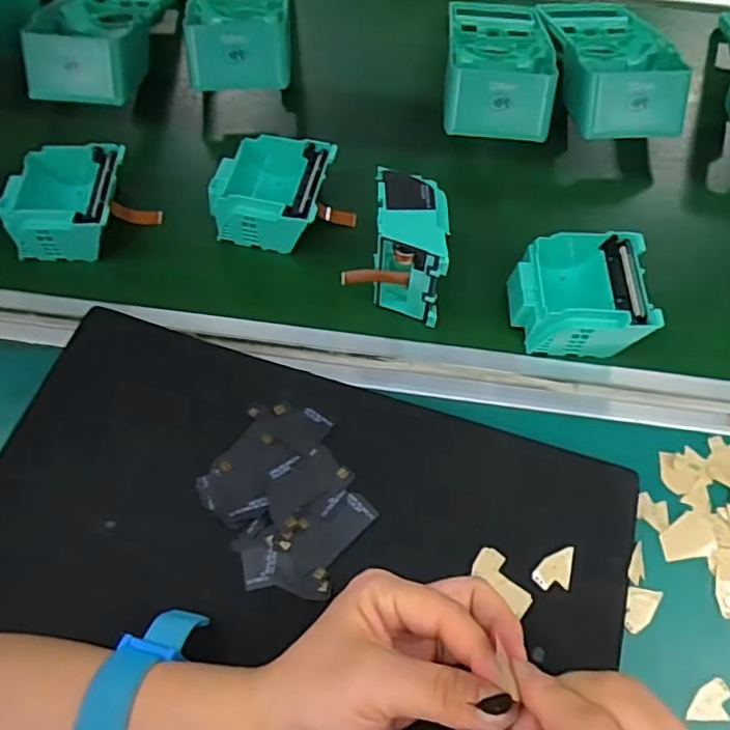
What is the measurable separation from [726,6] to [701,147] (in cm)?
19.0

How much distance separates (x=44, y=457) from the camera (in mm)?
347

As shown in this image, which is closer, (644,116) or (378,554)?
(378,554)

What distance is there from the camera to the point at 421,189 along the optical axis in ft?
1.198

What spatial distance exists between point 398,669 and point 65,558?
0.781 ft

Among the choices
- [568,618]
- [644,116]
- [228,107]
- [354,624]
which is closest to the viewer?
[354,624]

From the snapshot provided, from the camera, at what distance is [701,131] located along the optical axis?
502 mm

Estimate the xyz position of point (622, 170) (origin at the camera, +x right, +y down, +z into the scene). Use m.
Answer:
(0.201, -0.152, 0.480)

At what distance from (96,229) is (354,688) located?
32.0 cm

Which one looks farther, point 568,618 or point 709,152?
point 709,152

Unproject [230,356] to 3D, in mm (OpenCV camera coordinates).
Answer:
(-81, -5, 372)

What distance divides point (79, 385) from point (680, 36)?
1.917 ft

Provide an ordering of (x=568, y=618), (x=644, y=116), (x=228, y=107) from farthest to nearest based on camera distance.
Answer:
(x=228, y=107), (x=644, y=116), (x=568, y=618)

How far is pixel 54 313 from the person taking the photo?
0.392m

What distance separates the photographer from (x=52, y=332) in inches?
14.95

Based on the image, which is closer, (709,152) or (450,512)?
(450,512)

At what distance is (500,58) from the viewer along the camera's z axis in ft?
1.667

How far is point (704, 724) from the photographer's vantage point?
11.70 inches

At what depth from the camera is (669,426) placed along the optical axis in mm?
370

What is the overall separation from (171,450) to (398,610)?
0.172 metres

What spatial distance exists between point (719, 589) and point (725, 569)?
0.037ft

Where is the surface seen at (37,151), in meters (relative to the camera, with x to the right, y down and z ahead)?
(-0.227, -0.148, 0.426)

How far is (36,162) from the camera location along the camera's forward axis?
0.427 meters
